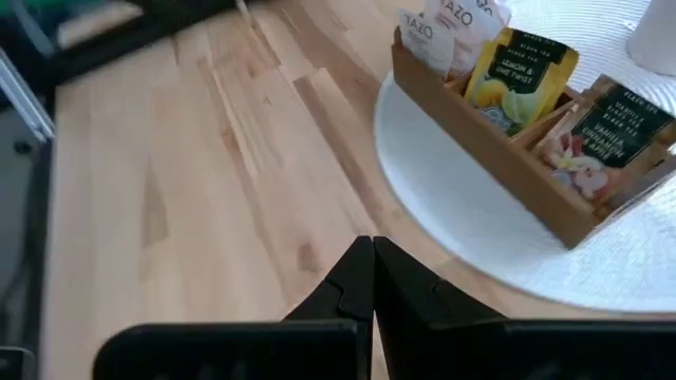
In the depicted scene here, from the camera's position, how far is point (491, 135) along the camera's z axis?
0.273m

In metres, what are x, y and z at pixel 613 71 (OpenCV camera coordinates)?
(0.265, -0.118, 0.332)

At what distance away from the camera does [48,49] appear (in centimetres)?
52.3

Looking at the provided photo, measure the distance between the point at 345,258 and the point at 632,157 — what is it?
24.4cm

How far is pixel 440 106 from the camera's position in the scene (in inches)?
12.61

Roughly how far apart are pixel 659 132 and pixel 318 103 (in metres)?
0.297

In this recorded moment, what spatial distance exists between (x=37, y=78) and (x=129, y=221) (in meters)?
0.322

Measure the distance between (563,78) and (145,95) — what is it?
490 millimetres

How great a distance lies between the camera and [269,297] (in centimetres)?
28.8

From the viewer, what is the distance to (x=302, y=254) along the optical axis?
30.2cm

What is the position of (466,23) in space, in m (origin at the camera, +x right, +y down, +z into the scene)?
(0.105, -0.143, 0.290)

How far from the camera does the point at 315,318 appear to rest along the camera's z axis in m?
0.058

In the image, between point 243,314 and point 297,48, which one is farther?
point 297,48

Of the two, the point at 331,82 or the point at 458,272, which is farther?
the point at 331,82

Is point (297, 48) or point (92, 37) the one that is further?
point (92, 37)

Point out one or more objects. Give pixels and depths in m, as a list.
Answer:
- yellow-fronted sachet (520, 77): 0.277 m
- dark green sachet (612, 133): 0.238 m

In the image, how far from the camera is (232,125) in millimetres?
403

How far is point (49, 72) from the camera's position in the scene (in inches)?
19.71
